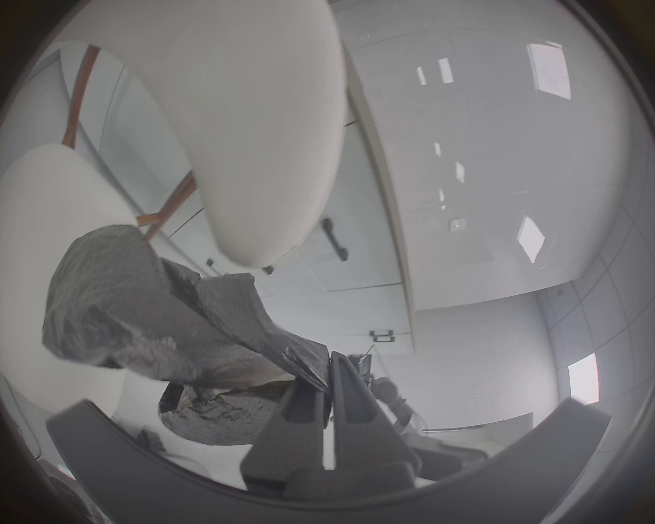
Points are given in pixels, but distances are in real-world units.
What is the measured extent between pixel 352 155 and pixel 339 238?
0.561 ft

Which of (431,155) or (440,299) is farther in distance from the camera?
(440,299)

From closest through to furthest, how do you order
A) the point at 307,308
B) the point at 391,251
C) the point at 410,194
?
the point at 391,251, the point at 307,308, the point at 410,194

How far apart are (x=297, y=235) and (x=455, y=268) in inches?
55.32

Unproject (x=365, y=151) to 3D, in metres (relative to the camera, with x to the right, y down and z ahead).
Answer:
(0.054, -0.159, 0.226)

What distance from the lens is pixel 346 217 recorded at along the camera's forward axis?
0.325 meters

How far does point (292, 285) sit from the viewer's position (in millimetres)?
546

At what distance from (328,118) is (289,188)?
0.061 metres

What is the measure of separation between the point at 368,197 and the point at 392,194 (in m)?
0.044

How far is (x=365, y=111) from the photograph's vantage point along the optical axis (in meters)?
0.172

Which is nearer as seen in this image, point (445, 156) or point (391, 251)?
point (391, 251)

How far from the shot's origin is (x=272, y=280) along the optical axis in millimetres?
550

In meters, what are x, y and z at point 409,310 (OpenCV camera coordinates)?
(0.261, 0.153, 0.526)

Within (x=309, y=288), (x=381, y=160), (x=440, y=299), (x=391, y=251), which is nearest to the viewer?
(x=381, y=160)

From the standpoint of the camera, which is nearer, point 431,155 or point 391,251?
point 391,251

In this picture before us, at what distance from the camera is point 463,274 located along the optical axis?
1.171 m

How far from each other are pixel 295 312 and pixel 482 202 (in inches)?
43.59

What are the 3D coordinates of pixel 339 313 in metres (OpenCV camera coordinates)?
(0.046, 0.191, 0.650)

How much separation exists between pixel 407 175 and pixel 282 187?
84.4cm

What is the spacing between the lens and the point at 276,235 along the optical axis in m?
0.136

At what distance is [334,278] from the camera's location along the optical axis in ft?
1.567

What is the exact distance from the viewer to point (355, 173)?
256 mm

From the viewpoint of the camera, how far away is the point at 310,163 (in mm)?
119
